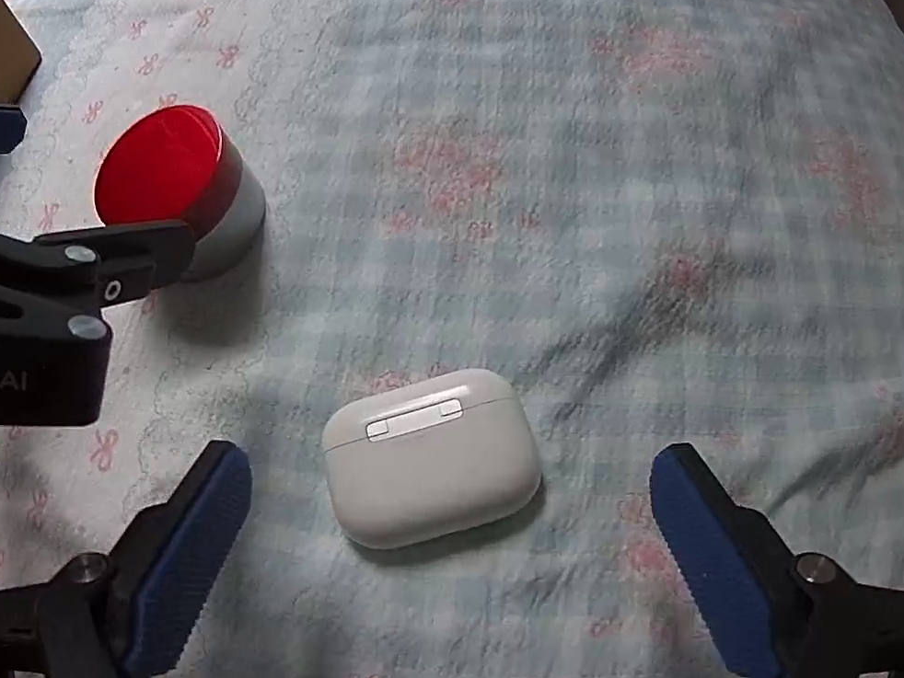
Edge to edge, the closed white earbud case @ (433, 458) spans 5.7 cm.
Of the red-lidded grey jar @ (189, 194) and the bed @ (631, 130), the one nearer the lens is the red-lidded grey jar.
The distance from the closed white earbud case @ (433, 458) to the bed @ (631, 130) is 13.7 cm.
The closed white earbud case @ (433, 458) has a depth from the camera of 14.3 cm.
